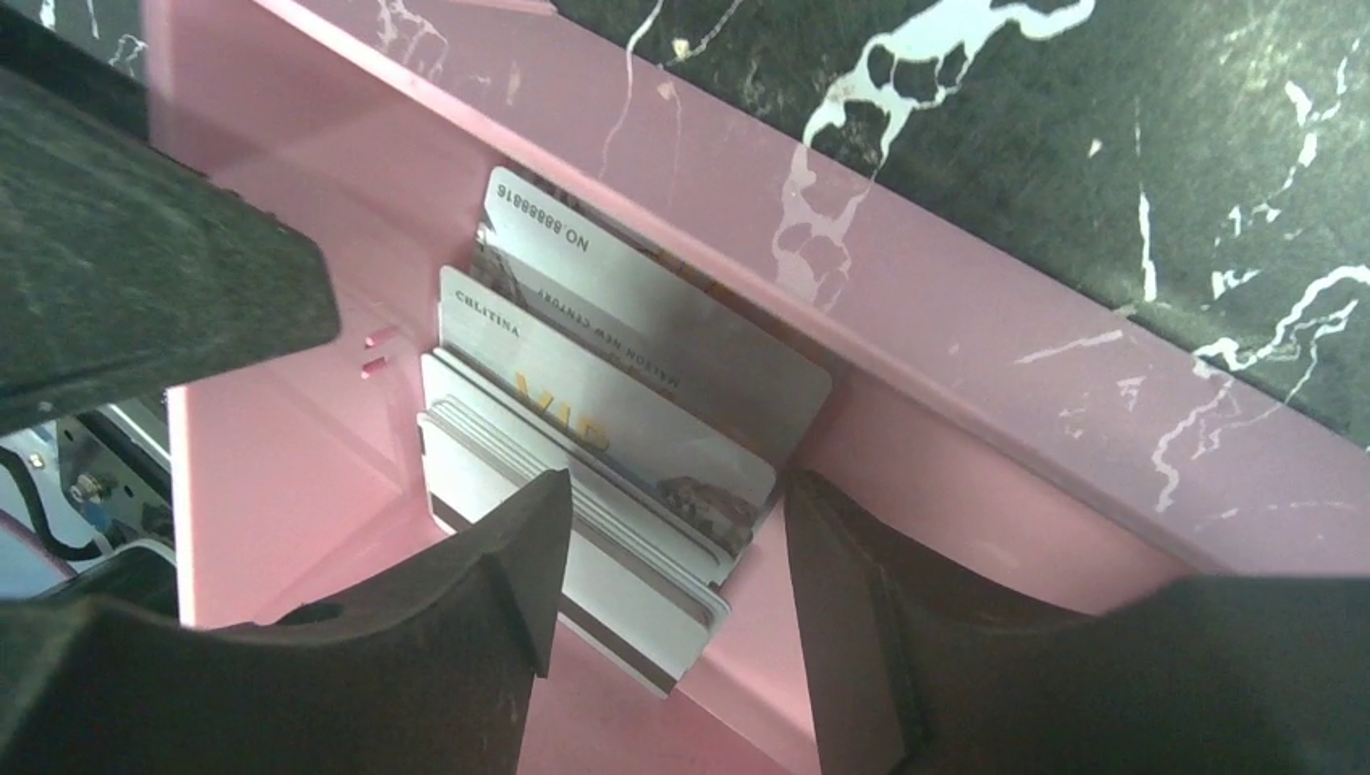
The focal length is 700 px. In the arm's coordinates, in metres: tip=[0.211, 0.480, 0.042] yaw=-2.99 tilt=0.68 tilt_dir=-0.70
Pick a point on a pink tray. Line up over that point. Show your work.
Pink tray: pixel (354, 133)
Spot straight below the gripper: (662, 466)
Offset right in the image ≈ -0.041 m
Offset up in the image ≈ 0.069 m
Image right, in the arm's axes = (cos(yaw), sin(yaw)) = (cos(-2.99), sin(-2.99)) = (-0.989, -0.151)
Image up, in the arm's axes = (-sin(yaw), cos(yaw)) = (0.151, -0.989)
Move = offset right * image right + offset up * image up = -0.041 * (-0.989, -0.151) + 0.069 * (0.151, -0.989) = (0.051, -0.062) m
New position = tip + move = (0.211, 0.480) + (0.051, -0.062) = (0.262, 0.418) m
Distance to move = sqrt(0.051^2 + (-0.062)^2) = 0.080 m
Already lined up (within 0.02 m)? 0.080 >= 0.02, so no
